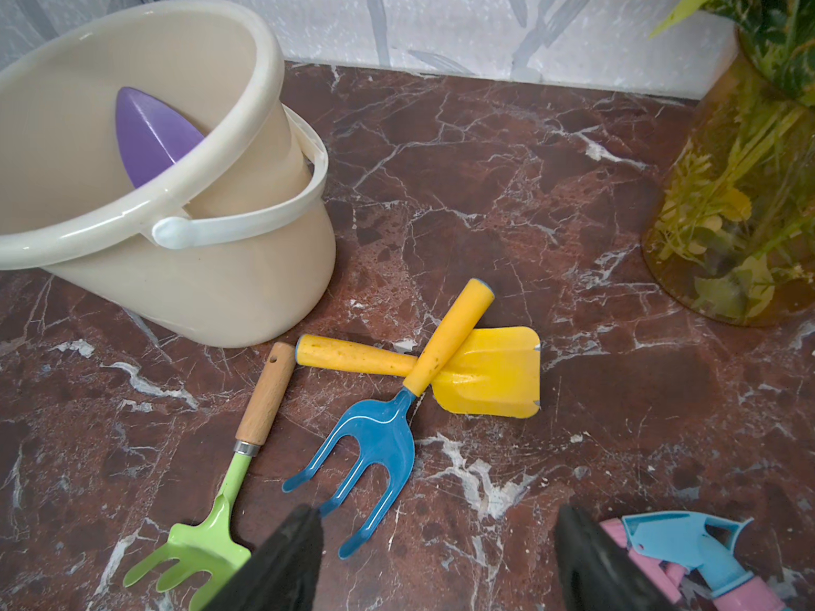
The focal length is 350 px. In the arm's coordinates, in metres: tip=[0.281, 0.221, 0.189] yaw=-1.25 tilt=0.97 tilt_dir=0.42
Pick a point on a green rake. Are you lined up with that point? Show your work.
Green rake: at (200, 545)
Spot straight below the gripper: (477, 524)
Offset right in the image: about -0.208 m
Offset up in the image: about -0.014 m
Image right, in the arm's axes = (cos(yaw), sin(yaw)) = (cos(-1.25), sin(-1.25)) = (0.315, -0.949)
Image up, in the arm's axes = (-sin(yaw), cos(yaw)) = (0.949, 0.315)
Move = offset right * image right + offset up * image up = -0.208 * (0.315, -0.949) + (-0.014) * (0.949, 0.315) = (-0.079, 0.193) m
Target = tip + move = (0.281, 0.221) + (-0.079, 0.193) = (0.202, 0.414) m
Distance to move = sqrt((-0.079)^2 + 0.193^2) = 0.209 m
Lined up (within 0.02 m)? 0.209 >= 0.02, so no
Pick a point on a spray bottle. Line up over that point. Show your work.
Spray bottle: at (697, 551)
Spot straight below the gripper: (477, 524)
Offset right in the image: about 0.135 m
Offset up in the image: about -0.013 m
Image right, in the arm's axes = (cos(yaw), sin(yaw)) = (cos(-1.25), sin(-1.25)) = (0.315, -0.949)
Image up, in the arm's axes = (-sin(yaw), cos(yaw)) = (0.949, 0.315)
Move = offset right * image right + offset up * image up = 0.135 * (0.315, -0.949) + (-0.013) * (0.949, 0.315) = (0.030, -0.132) m
Target = tip + move = (0.281, 0.221) + (0.030, -0.132) = (0.311, 0.089) m
Distance to move = sqrt(0.030^2 + (-0.132)^2) = 0.135 m
Lined up before the move (within 0.02 m)? 0.135 >= 0.02, so no
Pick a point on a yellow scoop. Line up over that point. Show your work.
Yellow scoop: at (490, 373)
Spot straight below the gripper: (477, 524)
Offset right in the image: about 0.017 m
Offset up in the image: about 0.099 m
Image right, in the arm's axes = (cos(yaw), sin(yaw)) = (cos(-1.25), sin(-1.25)) = (0.315, -0.949)
Image up, in the arm's axes = (-sin(yaw), cos(yaw)) = (0.949, 0.315)
Move = offset right * image right + offset up * image up = 0.017 * (0.315, -0.949) + 0.099 * (0.949, 0.315) = (0.099, 0.015) m
Target = tip + move = (0.281, 0.221) + (0.099, 0.015) = (0.380, 0.236) m
Distance to move = sqrt(0.099^2 + 0.015^2) = 0.100 m
Lined up before the move (within 0.02 m)? 0.100 >= 0.02, so no
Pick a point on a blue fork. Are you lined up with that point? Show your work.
Blue fork: at (369, 442)
Spot straight below the gripper: (477, 524)
Offset right in the image: about -0.079 m
Offset up in the image: about 0.053 m
Image right, in the arm's axes = (cos(yaw), sin(yaw)) = (cos(-1.25), sin(-1.25)) = (0.315, -0.949)
Image up, in the arm's axes = (-sin(yaw), cos(yaw)) = (0.949, 0.315)
Move = offset right * image right + offset up * image up = -0.079 * (0.315, -0.949) + 0.053 * (0.949, 0.315) = (0.025, 0.092) m
Target = tip + move = (0.281, 0.221) + (0.025, 0.092) = (0.306, 0.313) m
Distance to move = sqrt(0.025^2 + 0.092^2) = 0.095 m
Lined up (within 0.02 m)? 0.095 >= 0.02, so no
